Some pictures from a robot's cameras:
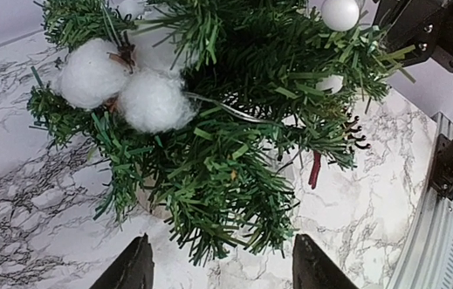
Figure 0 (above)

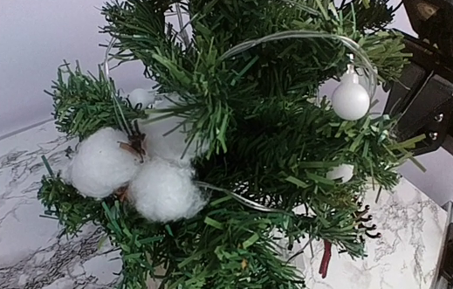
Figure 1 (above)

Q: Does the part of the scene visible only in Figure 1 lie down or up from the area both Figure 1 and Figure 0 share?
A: up
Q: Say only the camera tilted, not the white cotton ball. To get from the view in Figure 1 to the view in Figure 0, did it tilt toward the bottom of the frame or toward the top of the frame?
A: toward the bottom of the frame
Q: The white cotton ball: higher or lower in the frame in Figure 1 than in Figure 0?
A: lower
